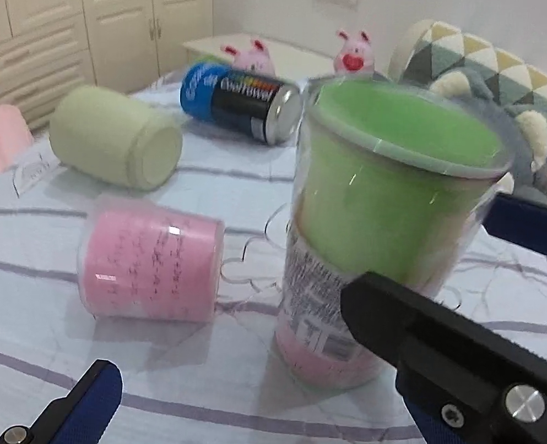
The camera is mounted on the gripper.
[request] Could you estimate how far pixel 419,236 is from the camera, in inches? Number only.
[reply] 3.3
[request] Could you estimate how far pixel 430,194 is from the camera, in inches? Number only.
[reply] 3.0
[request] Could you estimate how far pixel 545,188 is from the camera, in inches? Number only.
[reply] 24.9
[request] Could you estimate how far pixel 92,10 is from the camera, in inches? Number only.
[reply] 52.4
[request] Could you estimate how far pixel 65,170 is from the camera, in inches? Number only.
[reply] 10.8
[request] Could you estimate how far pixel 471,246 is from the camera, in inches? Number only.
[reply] 9.3
